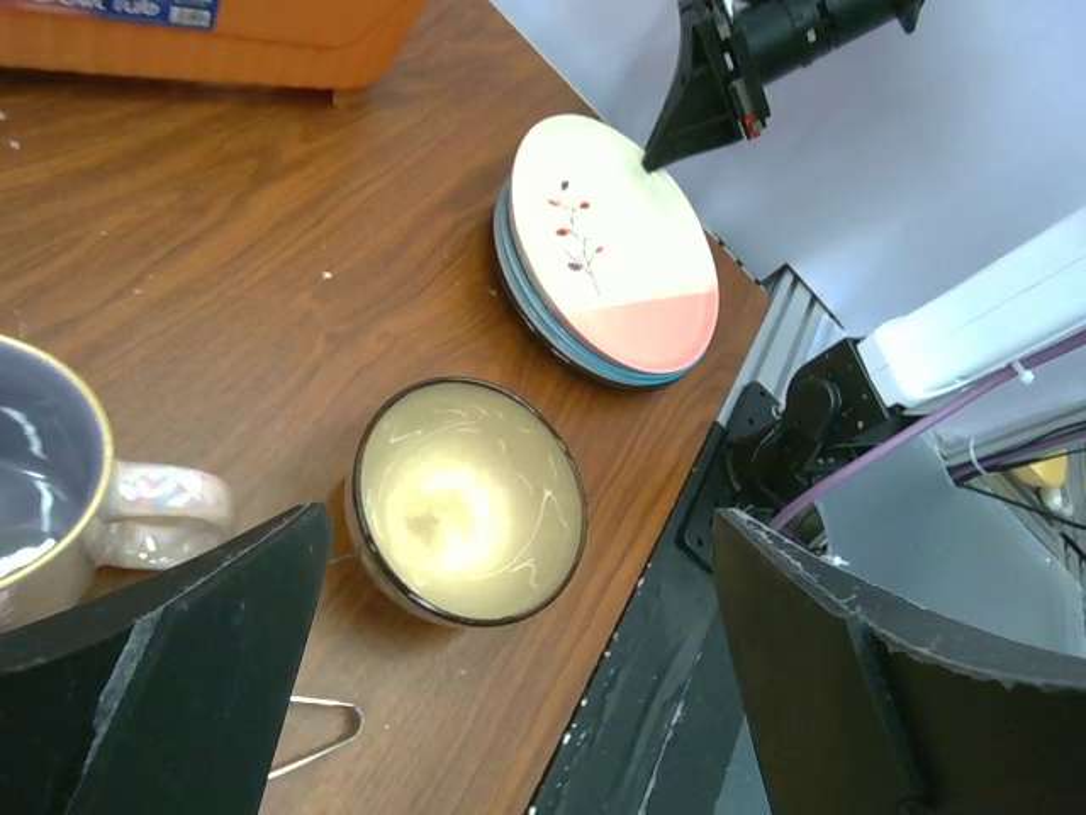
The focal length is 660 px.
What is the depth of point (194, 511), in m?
0.23
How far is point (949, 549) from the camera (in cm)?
67.8
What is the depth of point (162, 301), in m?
0.35
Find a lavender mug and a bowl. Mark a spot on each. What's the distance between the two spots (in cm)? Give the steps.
Lavender mug: at (43, 474), depth ≈ 27.6 cm
Bowl: at (470, 500), depth ≈ 38.8 cm
Offset in the image plane ≈ 16.9 cm
Depth offset = 38.8 - 27.6 = 11.2 cm
Distance = √(offset in the image plane² + depth offset²) = √(16.9² + 11.2²) = 20.3 cm
